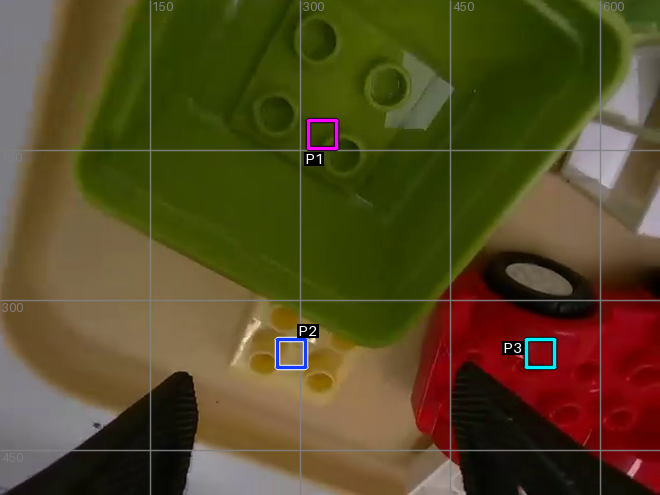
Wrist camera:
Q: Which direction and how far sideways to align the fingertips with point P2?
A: left by 0.4 inches
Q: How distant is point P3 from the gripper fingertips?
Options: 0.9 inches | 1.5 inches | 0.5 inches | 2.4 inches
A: 2.4 inches
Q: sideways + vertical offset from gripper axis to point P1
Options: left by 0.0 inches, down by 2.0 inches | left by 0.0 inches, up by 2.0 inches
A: left by 0.0 inches, up by 2.0 inches
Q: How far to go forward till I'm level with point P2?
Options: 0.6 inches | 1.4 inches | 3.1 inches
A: 1.4 inches
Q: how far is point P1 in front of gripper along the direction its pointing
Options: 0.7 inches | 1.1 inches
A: 1.1 inches
